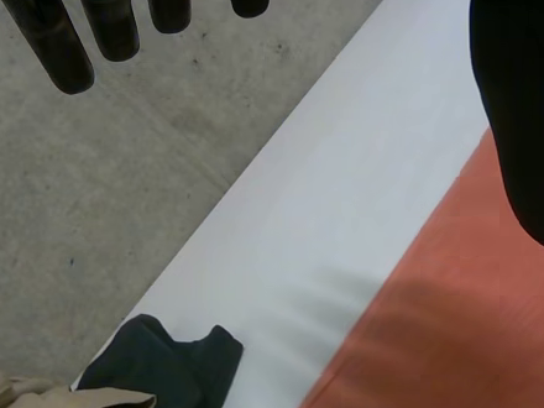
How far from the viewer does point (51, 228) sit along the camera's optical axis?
1.955 feet

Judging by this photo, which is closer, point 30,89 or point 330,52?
point 30,89

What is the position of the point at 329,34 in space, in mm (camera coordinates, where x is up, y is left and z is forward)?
(267, -90, 762)

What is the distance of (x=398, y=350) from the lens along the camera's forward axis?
26.0cm

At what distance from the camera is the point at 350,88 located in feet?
1.971

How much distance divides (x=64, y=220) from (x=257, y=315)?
0.337 meters

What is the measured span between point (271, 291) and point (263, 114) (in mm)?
381

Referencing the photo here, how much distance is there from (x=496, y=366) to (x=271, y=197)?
0.351 m

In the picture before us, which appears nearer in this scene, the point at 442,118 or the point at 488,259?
the point at 488,259

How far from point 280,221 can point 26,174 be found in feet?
1.071

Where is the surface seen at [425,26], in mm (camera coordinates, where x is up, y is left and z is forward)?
(204, -177, 558)

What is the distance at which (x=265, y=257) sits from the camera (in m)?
0.447

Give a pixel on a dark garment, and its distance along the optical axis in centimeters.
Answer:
(162, 395), 32.3 centimeters

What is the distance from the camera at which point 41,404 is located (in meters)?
0.293

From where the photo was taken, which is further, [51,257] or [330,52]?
[330,52]

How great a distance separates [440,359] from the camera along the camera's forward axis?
0.239 meters

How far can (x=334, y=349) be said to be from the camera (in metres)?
0.297

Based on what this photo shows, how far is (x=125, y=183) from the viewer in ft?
2.078
